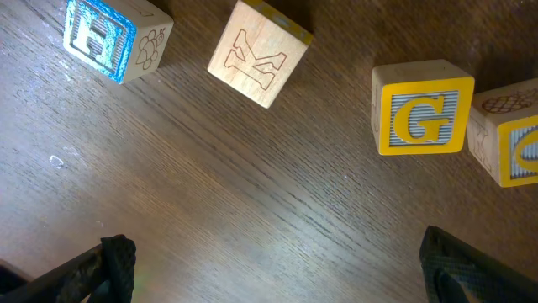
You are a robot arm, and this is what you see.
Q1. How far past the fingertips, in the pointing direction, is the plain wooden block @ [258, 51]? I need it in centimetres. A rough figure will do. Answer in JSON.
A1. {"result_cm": 4}

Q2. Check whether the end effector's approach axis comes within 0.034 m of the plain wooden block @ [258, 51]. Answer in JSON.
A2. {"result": false}

